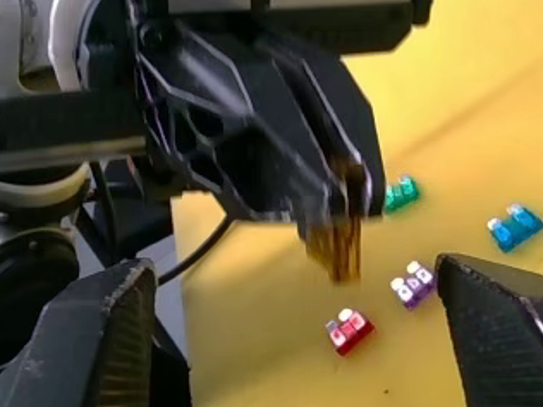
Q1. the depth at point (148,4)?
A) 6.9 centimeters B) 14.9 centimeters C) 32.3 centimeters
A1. B

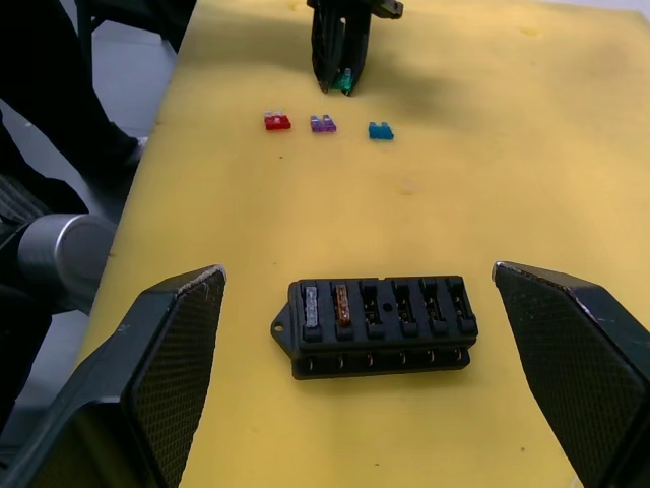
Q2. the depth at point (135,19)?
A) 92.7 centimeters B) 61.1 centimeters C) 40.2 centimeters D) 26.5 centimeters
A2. A

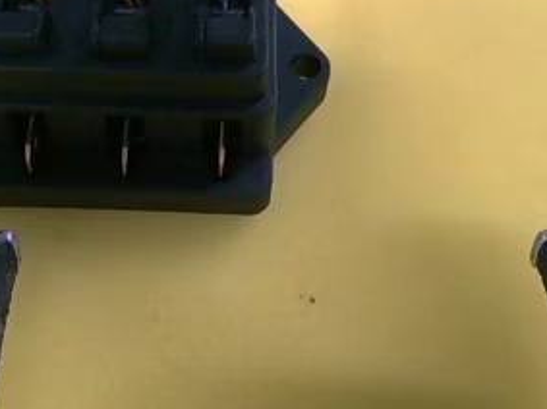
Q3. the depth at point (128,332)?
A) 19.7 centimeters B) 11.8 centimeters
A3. B

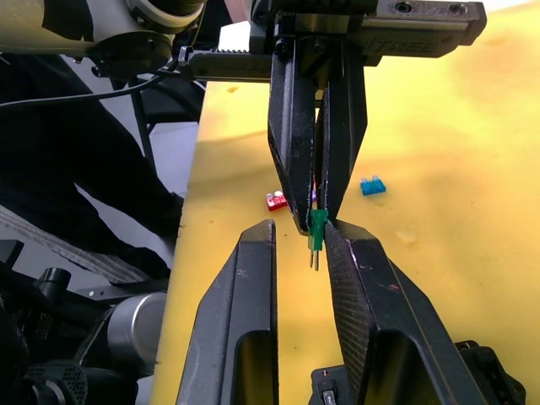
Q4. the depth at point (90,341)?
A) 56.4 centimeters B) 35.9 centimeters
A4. B

